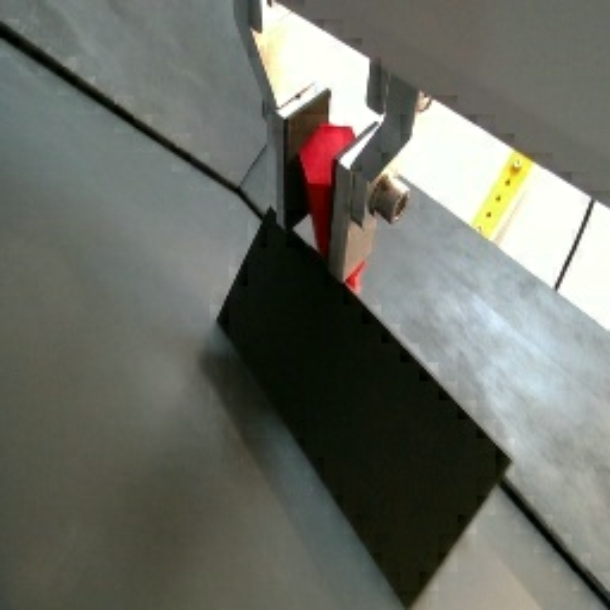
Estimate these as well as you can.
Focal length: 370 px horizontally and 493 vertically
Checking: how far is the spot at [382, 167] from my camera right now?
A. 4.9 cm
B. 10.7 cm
B
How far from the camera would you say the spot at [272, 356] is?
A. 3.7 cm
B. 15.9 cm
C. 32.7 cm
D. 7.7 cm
B
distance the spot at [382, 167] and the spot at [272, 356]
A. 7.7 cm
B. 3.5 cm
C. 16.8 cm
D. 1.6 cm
A
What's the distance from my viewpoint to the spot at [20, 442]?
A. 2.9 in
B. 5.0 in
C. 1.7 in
A
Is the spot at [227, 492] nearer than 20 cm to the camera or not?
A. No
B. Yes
B
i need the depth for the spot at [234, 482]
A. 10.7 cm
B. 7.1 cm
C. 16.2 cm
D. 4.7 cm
A
